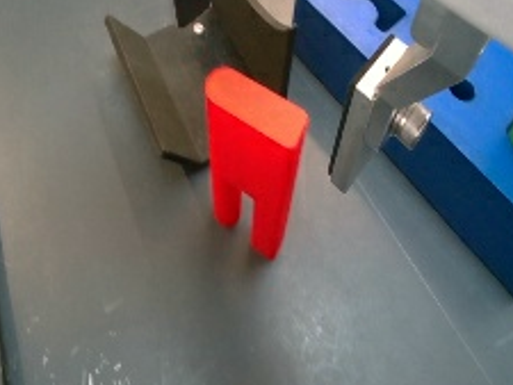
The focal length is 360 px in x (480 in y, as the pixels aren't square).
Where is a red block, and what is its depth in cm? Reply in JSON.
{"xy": [256, 135], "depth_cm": 16.9}
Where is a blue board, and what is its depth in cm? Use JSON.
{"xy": [466, 165], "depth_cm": 22.7}
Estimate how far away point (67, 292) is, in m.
0.231
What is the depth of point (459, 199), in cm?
24.1
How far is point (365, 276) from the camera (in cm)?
24.0
